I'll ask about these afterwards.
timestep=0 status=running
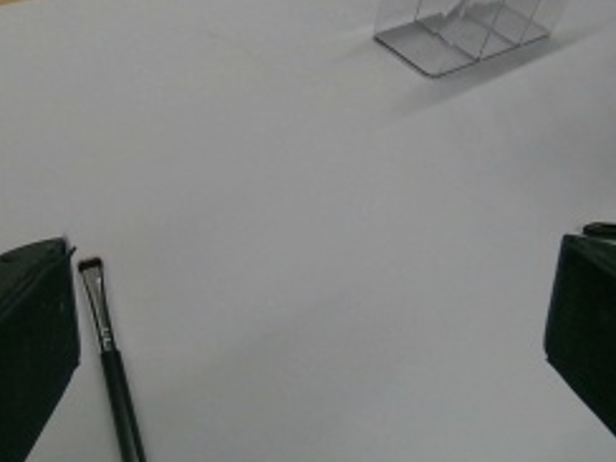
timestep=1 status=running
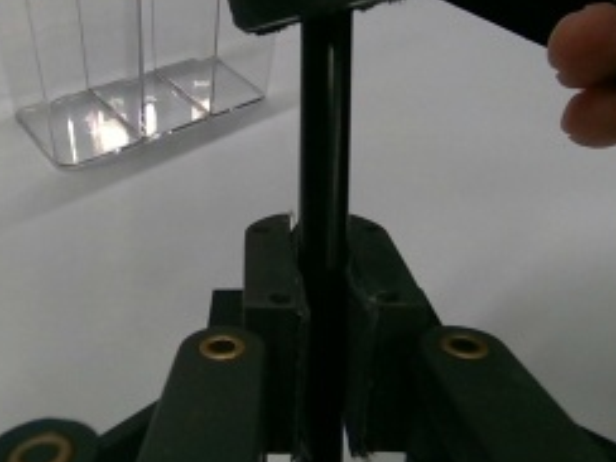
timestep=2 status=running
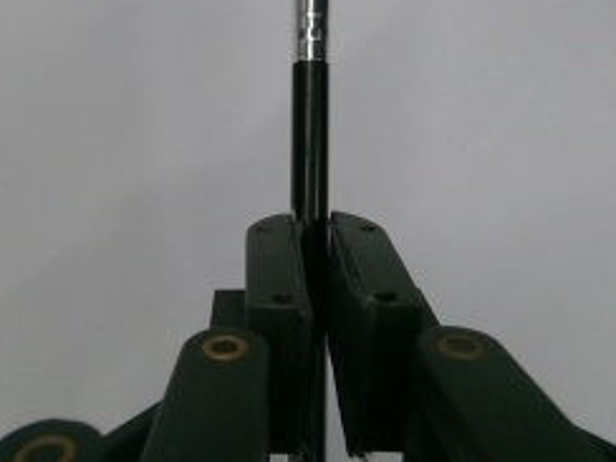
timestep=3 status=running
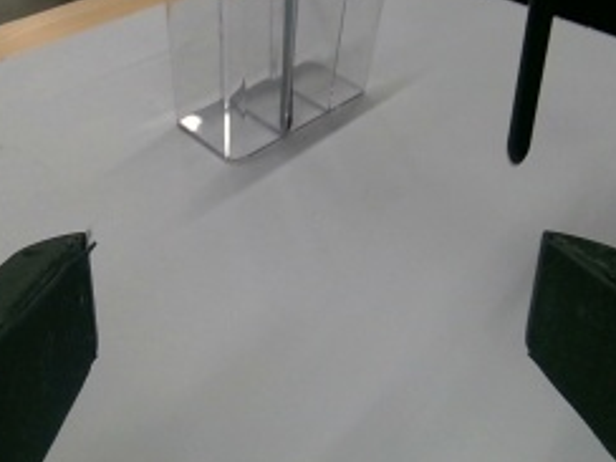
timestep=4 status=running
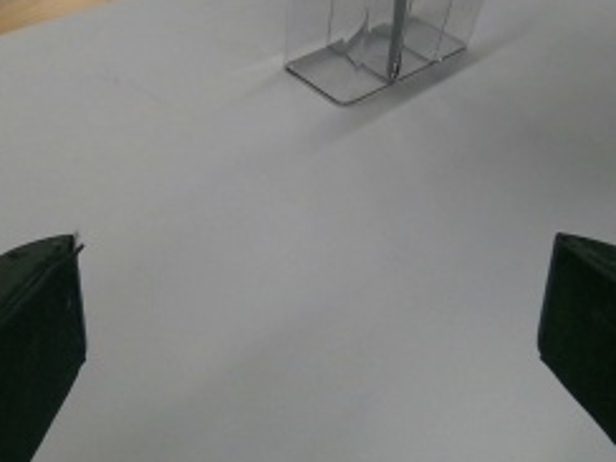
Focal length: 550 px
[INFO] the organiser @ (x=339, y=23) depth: 31 centimetres
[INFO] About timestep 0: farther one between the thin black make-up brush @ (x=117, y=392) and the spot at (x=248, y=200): The spot at (x=248, y=200)
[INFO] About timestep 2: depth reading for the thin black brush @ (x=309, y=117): 9 centimetres
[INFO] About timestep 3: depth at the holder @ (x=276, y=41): 29 centimetres
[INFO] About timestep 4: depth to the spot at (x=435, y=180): 30 centimetres
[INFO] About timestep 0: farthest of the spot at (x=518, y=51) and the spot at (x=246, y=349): The spot at (x=518, y=51)
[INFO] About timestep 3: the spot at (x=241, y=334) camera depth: 24 centimetres
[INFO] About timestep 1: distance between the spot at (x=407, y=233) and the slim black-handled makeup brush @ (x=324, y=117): 19 centimetres
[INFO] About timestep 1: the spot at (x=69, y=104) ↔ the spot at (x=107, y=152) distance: 3 centimetres
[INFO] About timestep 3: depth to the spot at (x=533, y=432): 23 centimetres
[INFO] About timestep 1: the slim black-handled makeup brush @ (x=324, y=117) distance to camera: 7 centimetres
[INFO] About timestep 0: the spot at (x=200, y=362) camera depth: 20 centimetres
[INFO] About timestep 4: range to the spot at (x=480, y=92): 36 centimetres
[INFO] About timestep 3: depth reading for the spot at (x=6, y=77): 37 centimetres
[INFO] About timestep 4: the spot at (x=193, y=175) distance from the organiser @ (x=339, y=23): 12 centimetres
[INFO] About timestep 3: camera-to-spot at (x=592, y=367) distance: 9 centimetres
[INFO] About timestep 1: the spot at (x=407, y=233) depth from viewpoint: 26 centimetres
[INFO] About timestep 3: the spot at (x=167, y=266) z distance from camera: 27 centimetres
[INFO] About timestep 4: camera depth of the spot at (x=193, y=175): 28 centimetres
